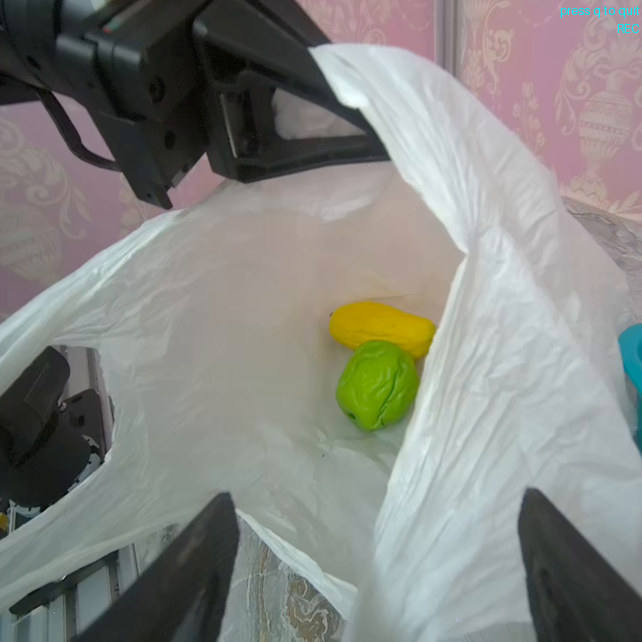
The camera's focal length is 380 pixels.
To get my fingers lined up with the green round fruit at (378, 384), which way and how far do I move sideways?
right 0.6 cm
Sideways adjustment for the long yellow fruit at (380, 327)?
right 1.1 cm
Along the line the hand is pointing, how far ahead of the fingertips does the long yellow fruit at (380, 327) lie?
29.0 cm
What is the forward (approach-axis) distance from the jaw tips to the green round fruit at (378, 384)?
20.0 cm
